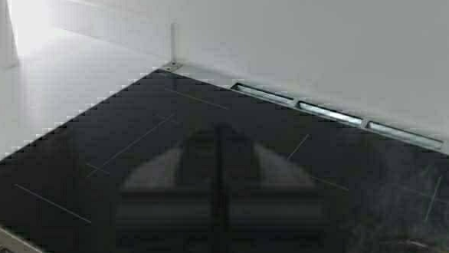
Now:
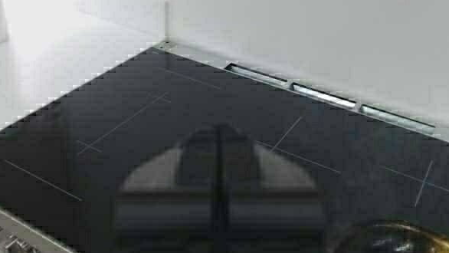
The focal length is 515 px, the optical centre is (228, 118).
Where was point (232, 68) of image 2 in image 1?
[238, 87]
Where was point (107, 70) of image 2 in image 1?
[113, 94]
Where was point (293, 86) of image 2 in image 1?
[300, 104]
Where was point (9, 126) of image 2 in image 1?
[20, 150]
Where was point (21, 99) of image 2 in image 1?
[32, 123]
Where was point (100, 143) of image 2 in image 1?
[109, 166]
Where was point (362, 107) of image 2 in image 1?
[369, 124]
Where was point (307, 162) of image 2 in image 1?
[315, 180]
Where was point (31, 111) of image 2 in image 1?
[39, 136]
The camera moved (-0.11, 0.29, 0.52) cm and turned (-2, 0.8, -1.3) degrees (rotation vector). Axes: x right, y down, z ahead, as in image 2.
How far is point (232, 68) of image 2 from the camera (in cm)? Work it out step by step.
In image 1: (238, 87)
Lens distortion: small
Corrected for the turn = (238, 87) rotated by (2, -0.8, 1.3) degrees = (232, 69)
Disparity in y = 69 - 68 = 1 px, too small to triangulate
Depth ≈ 94.5 cm
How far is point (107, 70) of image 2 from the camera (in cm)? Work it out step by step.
In image 1: (113, 94)
Lens distortion: small
Corrected for the turn = (113, 94) rotated by (2, -0.8, 1.3) degrees = (106, 73)
Disparity in y = 73 - 70 = 3 px, too small to triangulate
Depth ≈ 89.1 cm
